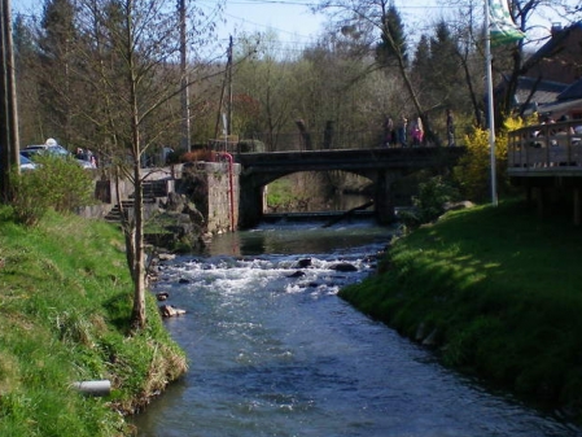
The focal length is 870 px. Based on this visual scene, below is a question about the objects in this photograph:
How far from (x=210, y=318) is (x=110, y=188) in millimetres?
13112

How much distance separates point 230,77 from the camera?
19506 millimetres

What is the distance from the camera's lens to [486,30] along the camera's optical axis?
25.4 metres

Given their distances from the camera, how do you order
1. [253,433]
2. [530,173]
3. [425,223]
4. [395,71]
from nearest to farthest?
[253,433] → [530,173] → [425,223] → [395,71]

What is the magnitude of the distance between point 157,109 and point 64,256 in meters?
3.65

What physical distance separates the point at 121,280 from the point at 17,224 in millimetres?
2265

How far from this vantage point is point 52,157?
68.0 ft

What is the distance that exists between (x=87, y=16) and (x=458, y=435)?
845cm

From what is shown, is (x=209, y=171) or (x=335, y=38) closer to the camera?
(x=209, y=171)

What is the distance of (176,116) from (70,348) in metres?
4.62

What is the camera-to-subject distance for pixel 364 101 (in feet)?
211

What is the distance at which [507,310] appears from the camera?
1443cm

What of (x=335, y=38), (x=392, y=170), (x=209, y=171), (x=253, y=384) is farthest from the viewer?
(x=335, y=38)

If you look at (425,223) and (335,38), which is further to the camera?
(335,38)

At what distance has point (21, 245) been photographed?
14.7m

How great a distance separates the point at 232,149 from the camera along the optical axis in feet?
162

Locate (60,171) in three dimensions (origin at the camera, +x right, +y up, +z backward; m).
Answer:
(-5.29, 1.07, -19.83)

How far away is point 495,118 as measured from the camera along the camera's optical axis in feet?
125

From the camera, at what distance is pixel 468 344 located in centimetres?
1432

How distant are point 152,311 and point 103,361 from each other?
310 centimetres

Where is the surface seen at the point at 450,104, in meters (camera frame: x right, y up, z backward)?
(9.85, 7.05, -53.57)

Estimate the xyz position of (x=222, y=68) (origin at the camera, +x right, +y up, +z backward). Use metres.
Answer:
(-1.26, 2.76, -15.91)

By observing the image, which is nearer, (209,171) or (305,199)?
(209,171)
